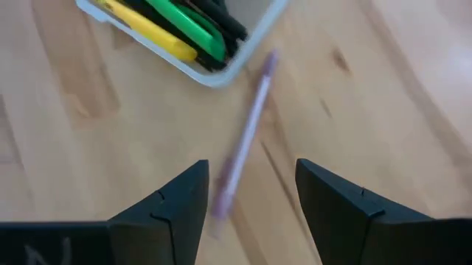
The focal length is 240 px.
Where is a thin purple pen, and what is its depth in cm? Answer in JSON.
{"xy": [230, 177], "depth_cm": 17.3}
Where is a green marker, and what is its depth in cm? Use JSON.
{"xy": [210, 43], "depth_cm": 17.5}
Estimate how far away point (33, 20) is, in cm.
19.6
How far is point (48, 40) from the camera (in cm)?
19.3
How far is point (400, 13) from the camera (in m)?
0.187
